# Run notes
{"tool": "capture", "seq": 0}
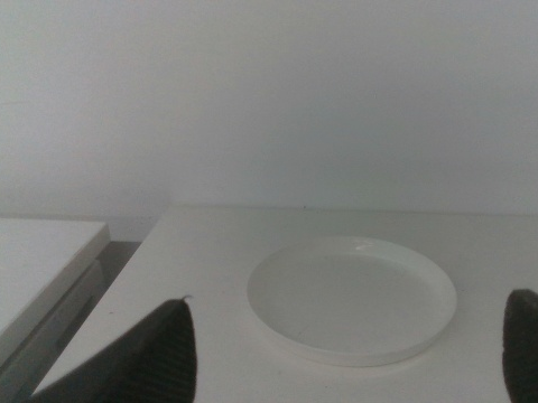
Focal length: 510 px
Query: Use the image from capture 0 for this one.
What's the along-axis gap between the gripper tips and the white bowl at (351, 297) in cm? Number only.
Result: 31.7
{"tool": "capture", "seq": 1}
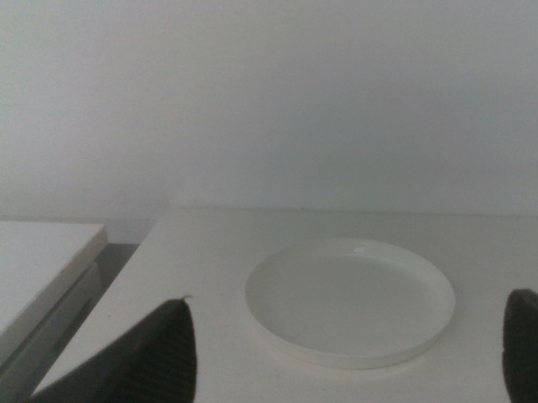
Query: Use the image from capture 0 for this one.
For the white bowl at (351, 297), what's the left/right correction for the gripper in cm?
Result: right by 1.4
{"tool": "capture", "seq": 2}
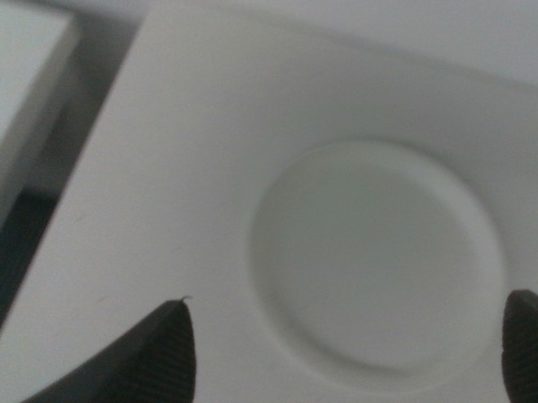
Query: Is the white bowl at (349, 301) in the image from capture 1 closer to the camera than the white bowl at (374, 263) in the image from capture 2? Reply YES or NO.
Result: NO.
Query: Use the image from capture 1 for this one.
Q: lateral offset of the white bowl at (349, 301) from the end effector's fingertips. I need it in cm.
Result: right by 1.3
